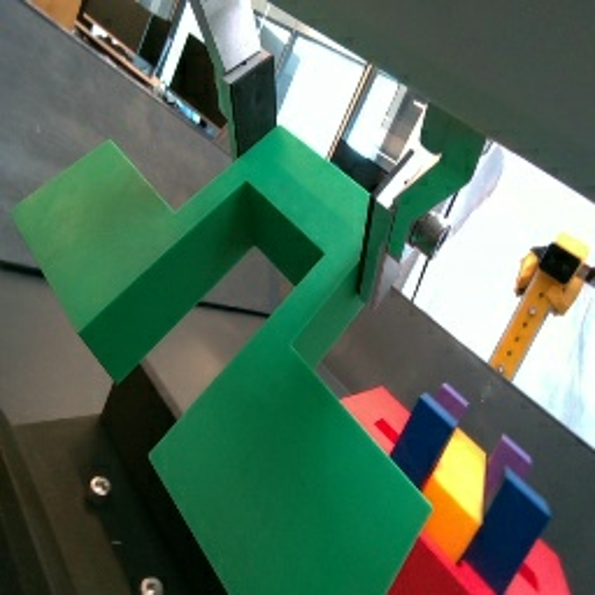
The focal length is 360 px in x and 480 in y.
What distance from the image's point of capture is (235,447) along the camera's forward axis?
0.447 ft

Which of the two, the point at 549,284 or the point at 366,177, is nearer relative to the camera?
the point at 549,284

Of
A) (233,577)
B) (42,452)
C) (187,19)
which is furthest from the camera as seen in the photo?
(187,19)

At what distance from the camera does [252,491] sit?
0.426 feet

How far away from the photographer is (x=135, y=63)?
2.970 metres

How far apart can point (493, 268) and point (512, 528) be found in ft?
1.875

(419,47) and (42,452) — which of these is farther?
(42,452)

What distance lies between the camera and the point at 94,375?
0.267 metres

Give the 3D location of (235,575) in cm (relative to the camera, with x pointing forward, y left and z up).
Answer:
(12.3, 1.9, -7.2)

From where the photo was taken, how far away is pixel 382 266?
162 millimetres

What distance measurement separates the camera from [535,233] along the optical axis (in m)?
0.707

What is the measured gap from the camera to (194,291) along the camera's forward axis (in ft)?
0.668

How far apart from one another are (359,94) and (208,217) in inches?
117.18

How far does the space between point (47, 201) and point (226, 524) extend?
165 mm

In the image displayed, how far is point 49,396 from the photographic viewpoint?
0.229 metres

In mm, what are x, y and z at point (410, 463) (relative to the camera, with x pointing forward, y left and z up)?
(285, -94, -99)

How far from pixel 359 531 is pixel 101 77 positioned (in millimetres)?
445

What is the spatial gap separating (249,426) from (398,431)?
11.58 inches

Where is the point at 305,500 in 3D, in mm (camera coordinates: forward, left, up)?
(126, -5, -53)

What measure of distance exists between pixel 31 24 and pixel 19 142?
0.330 feet

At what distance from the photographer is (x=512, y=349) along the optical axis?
0.548 meters

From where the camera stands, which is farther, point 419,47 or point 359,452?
point 359,452

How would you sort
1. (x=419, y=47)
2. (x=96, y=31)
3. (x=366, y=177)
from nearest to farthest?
(x=419, y=47)
(x=366, y=177)
(x=96, y=31)
